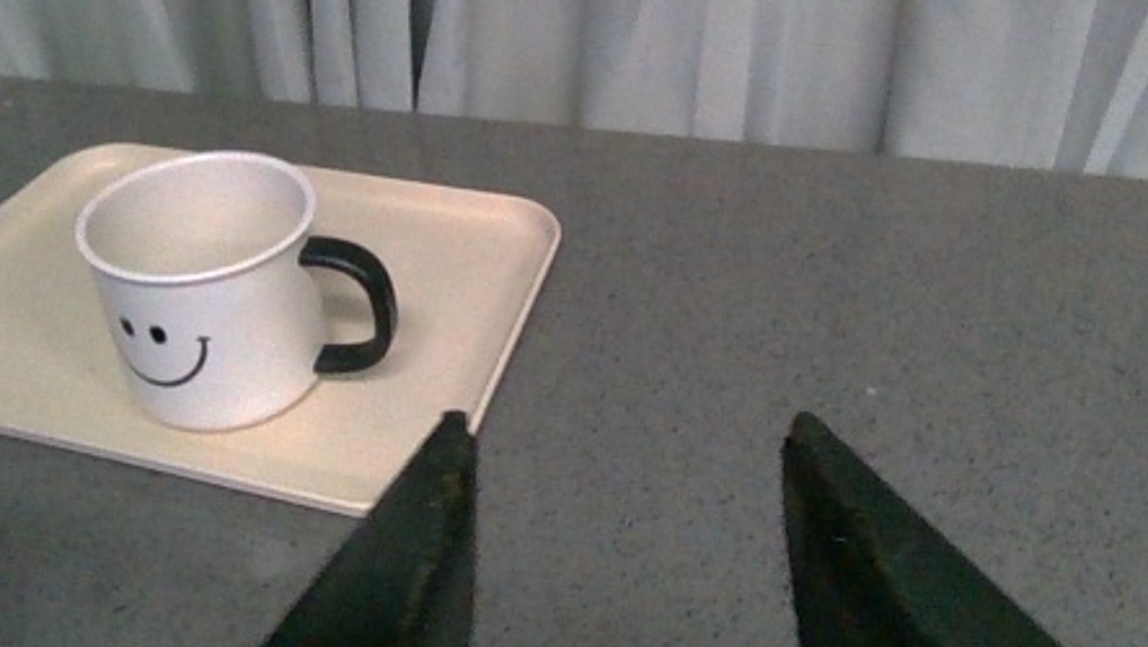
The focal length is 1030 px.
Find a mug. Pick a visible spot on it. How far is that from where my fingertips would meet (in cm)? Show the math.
Where the fingertips would meet: at (627, 443), depth ≈ 10.0 cm
Mug: at (197, 244), depth ≈ 46.2 cm
Ahead = object depth - fingertip depth = 46.2 - 10.0 = 36.2 cm
Right of the fingertips ≈ -16.5 cm
Down from the fingertips ≈ -0.8 cm
Total distance = √(ahead² + right² + down²) = √(36.2² + (-16.5)² + (-0.8)²) = 39.8 cm
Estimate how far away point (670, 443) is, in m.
0.43
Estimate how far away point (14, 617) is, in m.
0.36
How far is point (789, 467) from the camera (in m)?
0.10
